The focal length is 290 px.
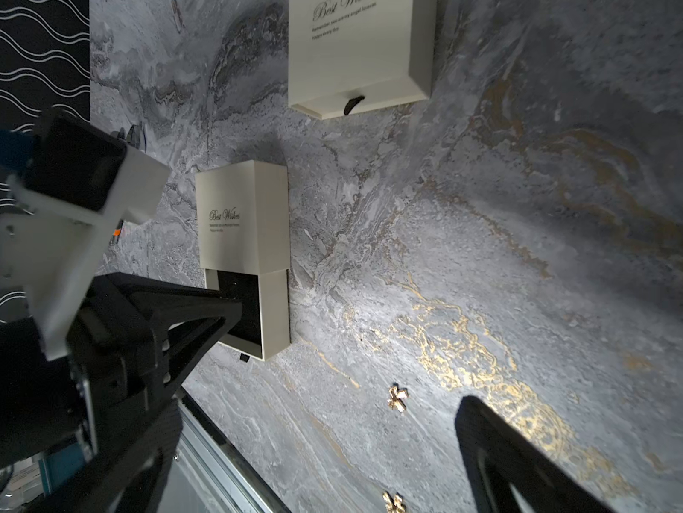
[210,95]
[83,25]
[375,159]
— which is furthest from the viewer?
[83,25]

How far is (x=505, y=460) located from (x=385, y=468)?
160mm

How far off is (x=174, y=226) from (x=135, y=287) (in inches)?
7.85

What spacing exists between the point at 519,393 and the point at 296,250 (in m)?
0.167

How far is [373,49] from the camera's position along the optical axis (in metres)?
0.146

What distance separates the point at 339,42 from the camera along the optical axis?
15.6 centimetres

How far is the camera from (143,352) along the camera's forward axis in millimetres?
128

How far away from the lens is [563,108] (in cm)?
13.8

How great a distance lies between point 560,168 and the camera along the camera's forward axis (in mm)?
141

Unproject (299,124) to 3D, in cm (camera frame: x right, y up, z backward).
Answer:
(-3.3, 9.6, -22.0)

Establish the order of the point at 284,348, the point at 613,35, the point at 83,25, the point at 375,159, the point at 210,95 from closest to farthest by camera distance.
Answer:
1. the point at 613,35
2. the point at 375,159
3. the point at 284,348
4. the point at 210,95
5. the point at 83,25

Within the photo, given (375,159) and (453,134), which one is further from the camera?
(375,159)

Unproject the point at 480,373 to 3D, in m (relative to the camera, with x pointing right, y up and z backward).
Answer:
(0.077, -0.061, -0.168)

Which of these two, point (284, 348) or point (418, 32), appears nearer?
point (418, 32)

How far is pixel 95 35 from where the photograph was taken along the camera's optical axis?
420mm

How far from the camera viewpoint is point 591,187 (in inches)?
5.36

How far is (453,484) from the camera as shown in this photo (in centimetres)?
18.3

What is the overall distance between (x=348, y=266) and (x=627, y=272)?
5.52 inches

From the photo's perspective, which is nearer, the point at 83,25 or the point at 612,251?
the point at 612,251

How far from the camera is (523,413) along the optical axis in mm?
159

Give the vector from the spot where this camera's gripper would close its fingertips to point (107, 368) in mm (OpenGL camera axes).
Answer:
(-93, 4, -19)

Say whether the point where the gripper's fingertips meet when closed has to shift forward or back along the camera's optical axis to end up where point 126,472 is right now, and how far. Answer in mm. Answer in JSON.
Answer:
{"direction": "back", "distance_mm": 29}

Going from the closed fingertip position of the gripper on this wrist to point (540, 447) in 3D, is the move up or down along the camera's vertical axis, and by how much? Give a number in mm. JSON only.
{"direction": "down", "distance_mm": 42}

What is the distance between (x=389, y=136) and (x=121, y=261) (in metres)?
0.473

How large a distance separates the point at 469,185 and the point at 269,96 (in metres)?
0.172

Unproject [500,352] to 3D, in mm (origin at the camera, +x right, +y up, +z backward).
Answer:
(85, -48, -162)

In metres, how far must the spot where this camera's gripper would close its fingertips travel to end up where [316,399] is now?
0.154
